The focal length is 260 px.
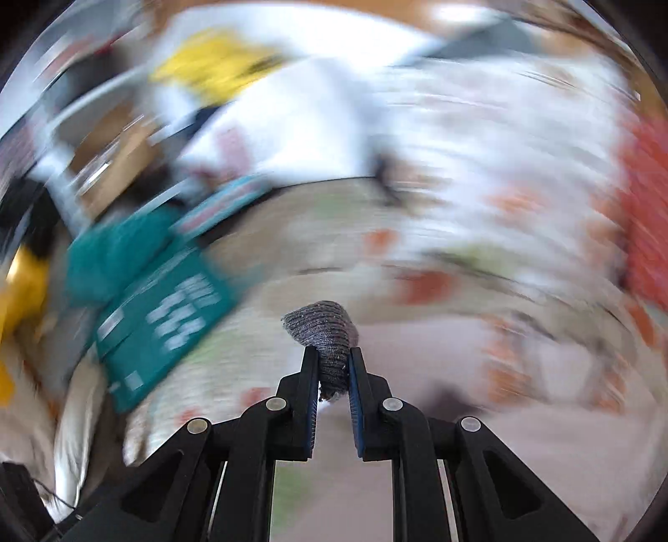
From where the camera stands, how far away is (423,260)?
1.296 feet

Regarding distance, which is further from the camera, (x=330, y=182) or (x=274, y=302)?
(x=330, y=182)

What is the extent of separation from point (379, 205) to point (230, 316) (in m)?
0.385

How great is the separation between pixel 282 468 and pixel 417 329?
0.239m

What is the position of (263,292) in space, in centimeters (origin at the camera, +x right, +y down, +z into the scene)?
(-11.2, 1.0, 42.2)

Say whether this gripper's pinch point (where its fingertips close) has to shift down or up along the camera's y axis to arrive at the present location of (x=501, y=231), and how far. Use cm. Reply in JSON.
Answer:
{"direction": "up", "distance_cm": 11.6}

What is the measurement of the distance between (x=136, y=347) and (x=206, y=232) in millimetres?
288

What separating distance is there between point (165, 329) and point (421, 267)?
0.434 meters

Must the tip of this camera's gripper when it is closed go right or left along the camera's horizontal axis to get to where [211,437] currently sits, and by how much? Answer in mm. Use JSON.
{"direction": "left", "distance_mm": 36}

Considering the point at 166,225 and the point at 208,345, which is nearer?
the point at 208,345

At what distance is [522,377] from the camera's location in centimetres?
23.0

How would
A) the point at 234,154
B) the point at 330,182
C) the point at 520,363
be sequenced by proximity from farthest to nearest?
the point at 330,182 → the point at 234,154 → the point at 520,363

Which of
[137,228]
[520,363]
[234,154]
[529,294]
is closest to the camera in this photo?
[520,363]

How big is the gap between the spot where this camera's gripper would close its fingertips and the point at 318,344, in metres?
0.014

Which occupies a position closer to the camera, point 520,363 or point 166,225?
point 520,363

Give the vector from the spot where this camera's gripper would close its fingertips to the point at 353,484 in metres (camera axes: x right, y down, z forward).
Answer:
(0.023, 0.164, 0.074)

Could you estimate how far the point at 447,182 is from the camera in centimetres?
34.3

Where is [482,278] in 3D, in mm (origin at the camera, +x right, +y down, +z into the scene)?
(232, -12, 341)

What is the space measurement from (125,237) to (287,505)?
1.864 feet

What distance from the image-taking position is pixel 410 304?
0.351m

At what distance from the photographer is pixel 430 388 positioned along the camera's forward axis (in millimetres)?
264

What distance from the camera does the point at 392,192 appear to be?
0.430 m

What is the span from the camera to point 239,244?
50.9cm

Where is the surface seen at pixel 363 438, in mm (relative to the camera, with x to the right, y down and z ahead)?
(10, 45, 66)

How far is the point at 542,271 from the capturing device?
28.7 centimetres

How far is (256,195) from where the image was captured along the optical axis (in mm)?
562

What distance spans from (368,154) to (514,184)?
0.356 m
